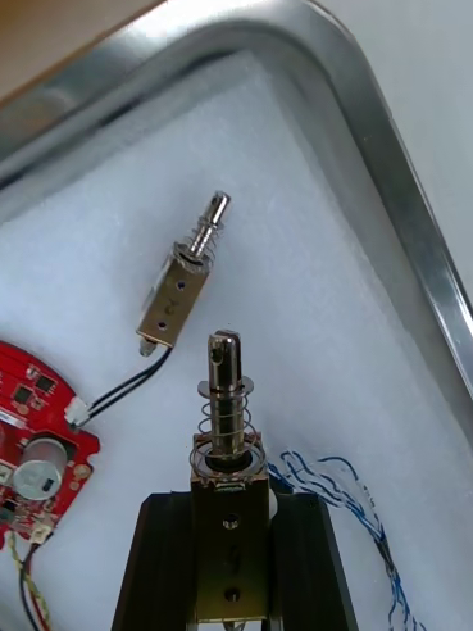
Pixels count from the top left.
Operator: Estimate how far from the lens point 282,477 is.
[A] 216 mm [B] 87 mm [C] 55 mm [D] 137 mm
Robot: A
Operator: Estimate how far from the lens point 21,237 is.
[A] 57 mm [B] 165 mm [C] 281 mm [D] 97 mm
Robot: B
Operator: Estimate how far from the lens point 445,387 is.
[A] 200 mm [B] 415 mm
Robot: A
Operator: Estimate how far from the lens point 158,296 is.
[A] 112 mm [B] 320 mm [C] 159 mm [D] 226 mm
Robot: C
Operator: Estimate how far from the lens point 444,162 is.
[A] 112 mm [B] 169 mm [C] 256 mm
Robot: B
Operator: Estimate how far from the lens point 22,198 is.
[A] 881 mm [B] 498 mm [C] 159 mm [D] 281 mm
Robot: C
